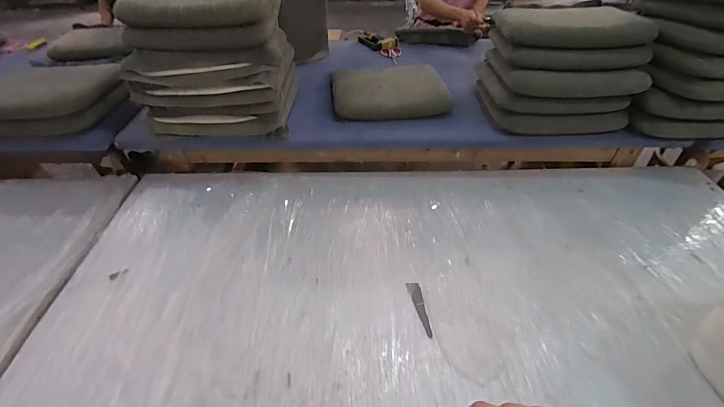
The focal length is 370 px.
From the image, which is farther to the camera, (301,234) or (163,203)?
(163,203)

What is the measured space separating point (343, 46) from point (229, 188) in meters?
1.018

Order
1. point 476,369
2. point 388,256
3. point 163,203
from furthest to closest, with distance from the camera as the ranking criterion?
point 163,203, point 388,256, point 476,369

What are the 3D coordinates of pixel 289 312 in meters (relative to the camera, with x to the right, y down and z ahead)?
(-0.184, 0.276, 0.930)

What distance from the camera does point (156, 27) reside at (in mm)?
1031

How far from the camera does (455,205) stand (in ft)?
3.888

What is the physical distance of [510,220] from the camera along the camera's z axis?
1.153 meters

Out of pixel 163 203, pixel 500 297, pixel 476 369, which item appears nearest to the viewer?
pixel 476 369

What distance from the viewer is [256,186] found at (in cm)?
127.7

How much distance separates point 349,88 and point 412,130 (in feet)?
0.980

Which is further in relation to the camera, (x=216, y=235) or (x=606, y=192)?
(x=606, y=192)

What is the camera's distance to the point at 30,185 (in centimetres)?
129.7

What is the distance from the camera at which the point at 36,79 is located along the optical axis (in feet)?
4.284

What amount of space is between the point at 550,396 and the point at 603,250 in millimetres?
514

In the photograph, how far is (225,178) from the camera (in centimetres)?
132.4

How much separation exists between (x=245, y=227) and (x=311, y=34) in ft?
3.390

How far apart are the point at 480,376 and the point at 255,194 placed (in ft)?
2.815

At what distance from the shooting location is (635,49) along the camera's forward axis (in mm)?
1111

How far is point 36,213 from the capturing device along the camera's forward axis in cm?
118.9

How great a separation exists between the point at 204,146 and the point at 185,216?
302mm

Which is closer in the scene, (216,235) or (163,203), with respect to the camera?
(216,235)

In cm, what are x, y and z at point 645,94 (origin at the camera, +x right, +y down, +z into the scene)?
(91.0, -35.0, 118.2)

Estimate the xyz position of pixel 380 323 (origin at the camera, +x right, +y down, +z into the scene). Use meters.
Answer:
(0.047, 0.294, 0.903)
